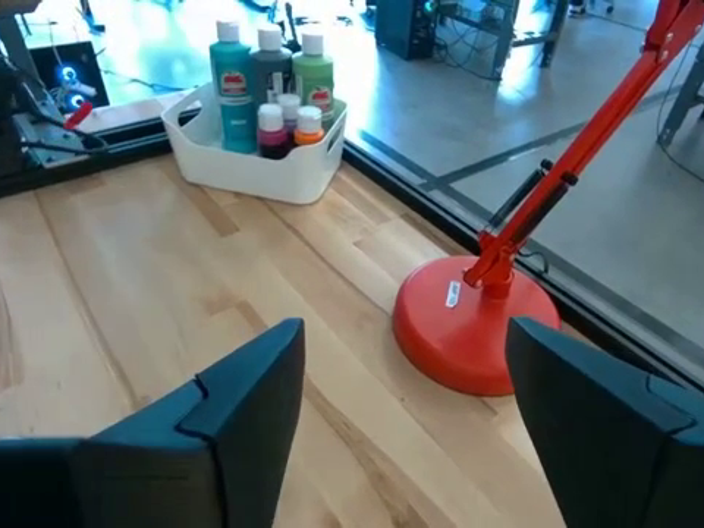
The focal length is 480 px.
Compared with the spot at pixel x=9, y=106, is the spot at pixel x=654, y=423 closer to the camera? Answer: Yes
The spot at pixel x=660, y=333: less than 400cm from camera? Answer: Yes
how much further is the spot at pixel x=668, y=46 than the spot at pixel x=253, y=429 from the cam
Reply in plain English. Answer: From the viewpoint, the spot at pixel x=668, y=46 is farther than the spot at pixel x=253, y=429 by approximately 25.4cm.
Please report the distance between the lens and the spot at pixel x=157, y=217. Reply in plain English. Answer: In camera coordinates, the spot at pixel x=157, y=217 has a depth of 53.7cm.
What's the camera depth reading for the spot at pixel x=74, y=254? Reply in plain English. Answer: Seen from the camera, the spot at pixel x=74, y=254 lies at a depth of 48.6cm.
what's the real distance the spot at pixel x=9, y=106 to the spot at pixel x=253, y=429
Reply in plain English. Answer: The estimated distance from the spot at pixel x=253, y=429 to the spot at pixel x=9, y=106 is 59.6cm.
